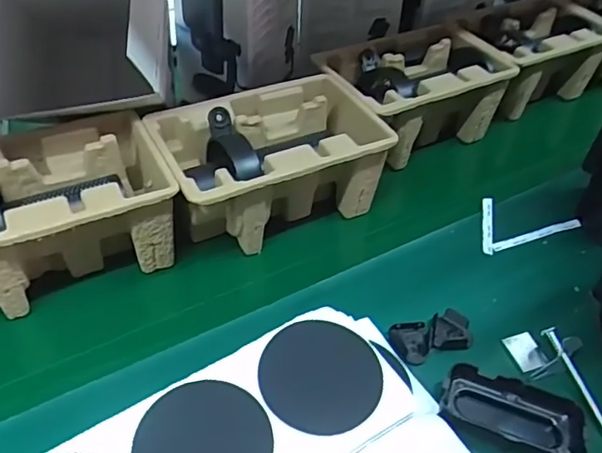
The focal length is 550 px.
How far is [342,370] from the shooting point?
0.426m

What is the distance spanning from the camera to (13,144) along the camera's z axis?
0.519 metres

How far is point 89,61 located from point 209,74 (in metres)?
0.159

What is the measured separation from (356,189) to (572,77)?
18.92 inches

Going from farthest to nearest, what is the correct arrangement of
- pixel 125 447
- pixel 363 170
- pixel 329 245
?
1. pixel 329 245
2. pixel 363 170
3. pixel 125 447

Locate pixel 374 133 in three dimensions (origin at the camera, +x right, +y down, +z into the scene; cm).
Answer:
(7.8, -9.9, 58.3)

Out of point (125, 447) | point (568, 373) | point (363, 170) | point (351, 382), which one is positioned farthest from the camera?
point (363, 170)

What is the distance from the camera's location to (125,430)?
1.255 ft

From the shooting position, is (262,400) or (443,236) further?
(443,236)

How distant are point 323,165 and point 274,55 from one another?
301mm

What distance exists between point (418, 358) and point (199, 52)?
477 millimetres

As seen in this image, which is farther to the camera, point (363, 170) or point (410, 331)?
point (363, 170)

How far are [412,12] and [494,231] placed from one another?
40.0 cm

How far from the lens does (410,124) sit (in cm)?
64.7

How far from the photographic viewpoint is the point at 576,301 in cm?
55.7

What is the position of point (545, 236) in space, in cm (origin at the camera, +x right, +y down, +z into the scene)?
(27.3, 1.2, 61.1)

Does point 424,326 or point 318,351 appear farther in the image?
point 424,326

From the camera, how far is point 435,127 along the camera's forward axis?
72.8cm

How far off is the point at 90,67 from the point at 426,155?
0.469 metres

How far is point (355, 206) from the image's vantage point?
0.614m

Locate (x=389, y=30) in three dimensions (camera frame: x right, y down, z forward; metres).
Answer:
(0.132, -0.293, 0.817)

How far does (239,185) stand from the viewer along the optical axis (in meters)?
0.488

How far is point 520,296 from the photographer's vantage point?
548mm
